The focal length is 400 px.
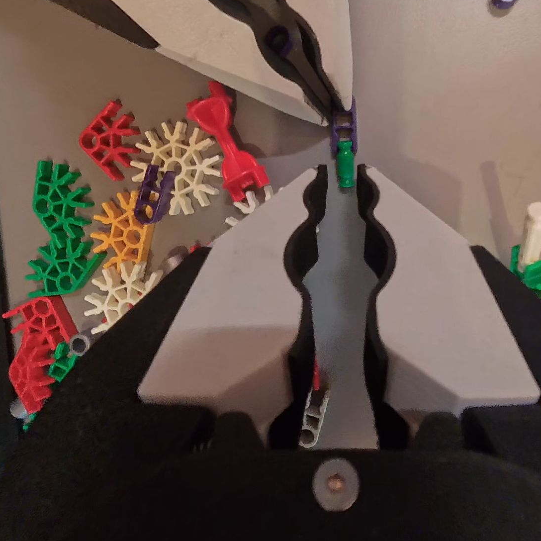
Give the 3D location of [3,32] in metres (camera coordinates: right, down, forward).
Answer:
(-0.112, -0.104, 0.180)

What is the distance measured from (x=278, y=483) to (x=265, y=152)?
0.130 metres

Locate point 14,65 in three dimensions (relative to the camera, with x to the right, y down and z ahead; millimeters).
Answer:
(-107, -90, 183)

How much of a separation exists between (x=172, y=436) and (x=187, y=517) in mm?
13

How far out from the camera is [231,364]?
0.073 m

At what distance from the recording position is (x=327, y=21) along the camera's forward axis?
4.25 inches

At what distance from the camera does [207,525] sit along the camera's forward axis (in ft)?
0.174

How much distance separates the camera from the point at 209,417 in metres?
0.068

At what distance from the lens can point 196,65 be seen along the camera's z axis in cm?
11.5

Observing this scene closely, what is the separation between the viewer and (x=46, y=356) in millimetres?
203

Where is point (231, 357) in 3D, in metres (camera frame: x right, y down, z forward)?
(-0.005, 0.014, 0.074)

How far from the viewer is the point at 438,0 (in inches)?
5.11

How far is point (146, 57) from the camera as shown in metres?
0.166

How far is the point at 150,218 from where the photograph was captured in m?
0.169
